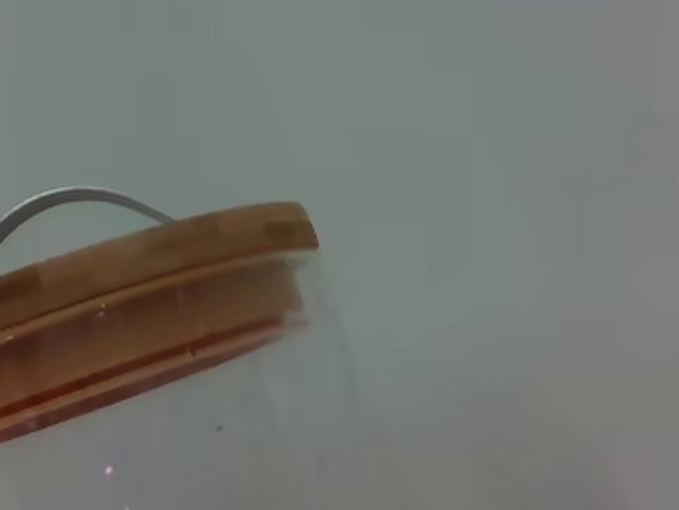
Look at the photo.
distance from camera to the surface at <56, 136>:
15 in
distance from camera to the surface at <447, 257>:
16 in
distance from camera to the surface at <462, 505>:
16 in
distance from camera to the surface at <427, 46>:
16 in
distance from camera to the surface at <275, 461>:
13 in
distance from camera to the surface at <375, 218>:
16 in
